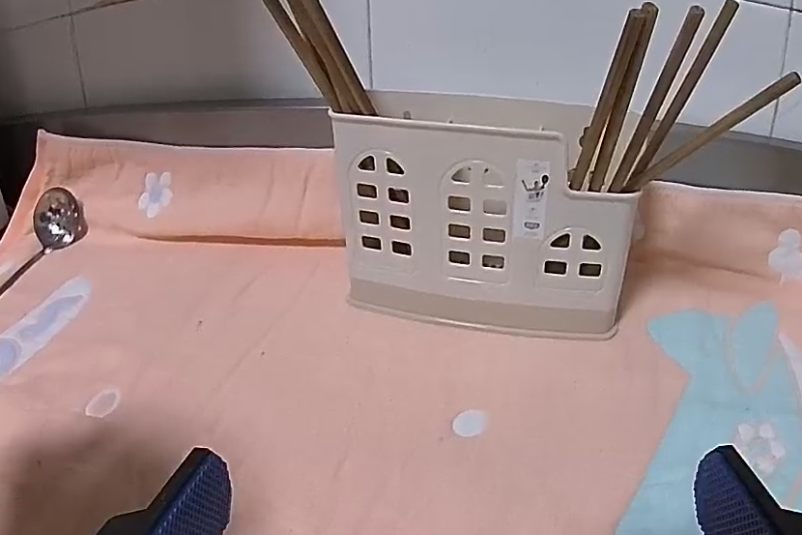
Could you tell me the width of the cream utensil holder located at (462, 218)? Roughly 185 millimeters.
How far away does the metal slotted spoon located at (60, 213) sit from the point where this was shot? 492 millimeters, roughly.
How far from the camera would you say the cream utensil holder located at (462, 218) is? The cream utensil holder located at (462, 218) sits about 361 millimeters away.
